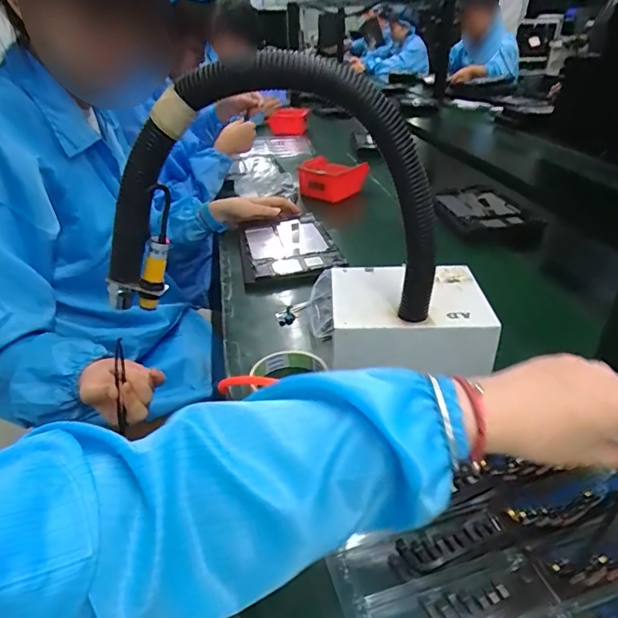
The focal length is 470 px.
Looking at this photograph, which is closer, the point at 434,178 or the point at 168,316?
the point at 168,316

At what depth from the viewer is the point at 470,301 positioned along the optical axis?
456mm

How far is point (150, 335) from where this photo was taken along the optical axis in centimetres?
76.6

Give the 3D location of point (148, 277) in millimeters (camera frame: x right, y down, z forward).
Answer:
(-145, -28, 424)

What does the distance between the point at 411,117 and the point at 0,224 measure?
158.2cm

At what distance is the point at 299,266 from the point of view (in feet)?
2.487

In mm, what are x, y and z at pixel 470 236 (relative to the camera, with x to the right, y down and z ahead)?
(292, -130, 844)

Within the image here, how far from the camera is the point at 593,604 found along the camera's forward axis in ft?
1.031

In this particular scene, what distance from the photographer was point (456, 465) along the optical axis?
27.8 centimetres

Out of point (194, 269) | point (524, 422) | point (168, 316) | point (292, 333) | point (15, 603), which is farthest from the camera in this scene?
point (194, 269)

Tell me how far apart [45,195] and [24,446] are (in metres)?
0.464

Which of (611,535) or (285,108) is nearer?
(611,535)

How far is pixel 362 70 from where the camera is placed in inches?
90.94

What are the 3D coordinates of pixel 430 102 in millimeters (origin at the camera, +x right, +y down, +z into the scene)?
(453, -772, 1744)

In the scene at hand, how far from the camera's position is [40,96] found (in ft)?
1.985

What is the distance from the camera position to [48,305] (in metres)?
0.621

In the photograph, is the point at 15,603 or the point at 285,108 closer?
the point at 15,603

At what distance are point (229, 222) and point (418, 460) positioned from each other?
706mm

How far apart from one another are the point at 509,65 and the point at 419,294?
184.5 centimetres

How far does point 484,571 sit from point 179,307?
713 millimetres

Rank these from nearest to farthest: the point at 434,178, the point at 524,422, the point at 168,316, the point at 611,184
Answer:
the point at 524,422, the point at 168,316, the point at 611,184, the point at 434,178

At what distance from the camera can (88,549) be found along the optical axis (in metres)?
0.218

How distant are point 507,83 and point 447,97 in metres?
0.208
